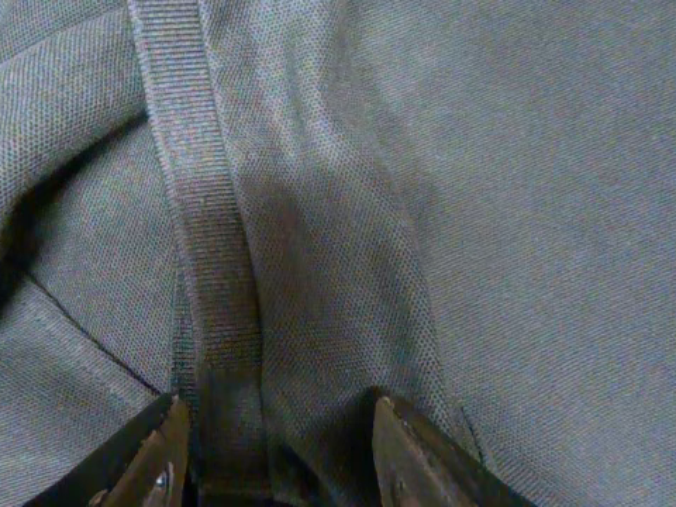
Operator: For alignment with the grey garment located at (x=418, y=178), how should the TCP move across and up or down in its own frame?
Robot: right by 4 cm, then up by 4 cm
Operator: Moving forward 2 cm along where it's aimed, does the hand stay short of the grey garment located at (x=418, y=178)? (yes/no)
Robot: yes
